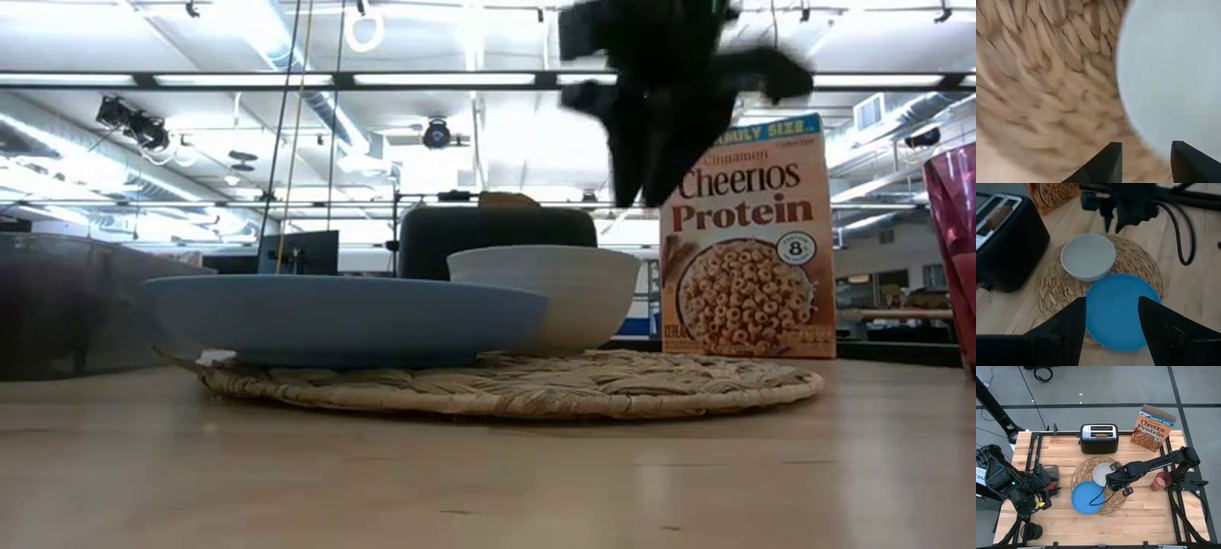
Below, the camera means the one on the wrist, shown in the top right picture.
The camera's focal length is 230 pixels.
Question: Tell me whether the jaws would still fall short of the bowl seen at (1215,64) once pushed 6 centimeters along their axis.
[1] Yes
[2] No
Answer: 1

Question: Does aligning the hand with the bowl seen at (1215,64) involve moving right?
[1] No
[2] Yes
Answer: 2

